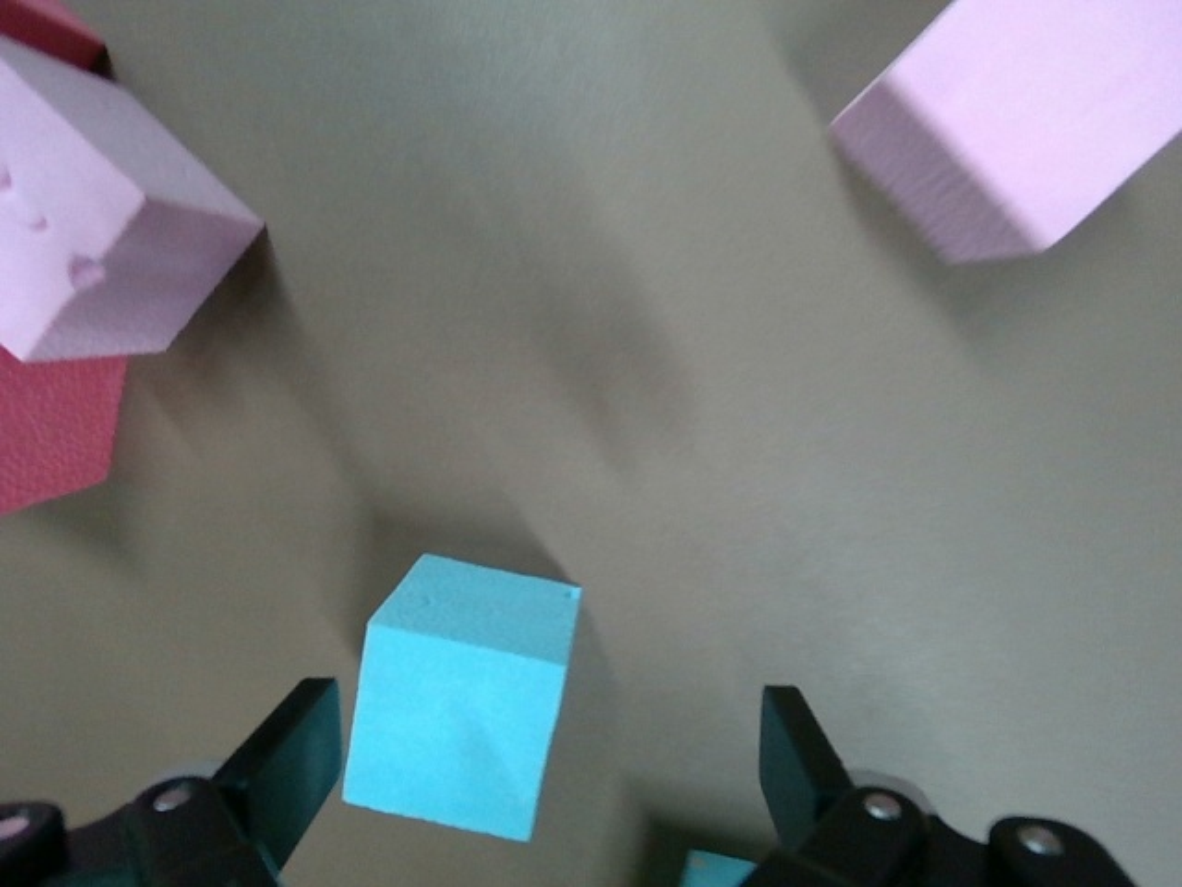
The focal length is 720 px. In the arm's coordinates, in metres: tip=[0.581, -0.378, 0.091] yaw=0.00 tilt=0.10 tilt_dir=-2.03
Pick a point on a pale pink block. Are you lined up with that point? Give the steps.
Pale pink block: at (120, 231)
Spot straight below the gripper: (579, 578)
Error right in the picture ≈ -0.114 m
Error up in the picture ≈ 0.117 m
Picture right, in the arm's axes = (cos(yaw), sin(yaw)) = (cos(0.00), sin(0.00)) = (1.000, 0.000)
Picture up, in the arm's axes = (-sin(yaw), cos(yaw)) = (0.000, 1.000)
Move = error right × picture right + error up × picture up = -0.114 × (1.000, 0.000) + 0.117 × (0.000, 1.000) = (-0.114, 0.117) m
New position = tip + move = (0.581, -0.378) + (-0.114, 0.117) = (0.467, -0.261) m
Distance to move = √((-0.114)² + 0.117²) = 0.163 m
Lined up (within 0.02 m)? 0.163 ≥ 0.02, so no
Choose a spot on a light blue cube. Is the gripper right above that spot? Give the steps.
Light blue cube: at (466, 656)
Spot straight below the gripper: (579, 578)
Error right in the picture ≈ -0.029 m
Error up in the picture ≈ -0.003 m
Picture right, in the arm's axes = (cos(yaw), sin(yaw)) = (cos(0.00), sin(0.00)) = (1.000, 0.000)
Picture up, in the arm's axes = (-sin(yaw), cos(yaw)) = (0.000, 1.000)
Move = error right × picture right + error up × picture up = -0.029 × (1.000, 0.000) + (-0.003) × (0.000, 1.000) = (-0.029, -0.003) m
New position = tip + move = (0.581, -0.378) + (-0.029, -0.003) = (0.552, -0.381) m
Distance to move = √((-0.029)² + (-0.003)²) = 0.029 m
Lined up (within 0.02 m)? 0.029 ≥ 0.02, so no
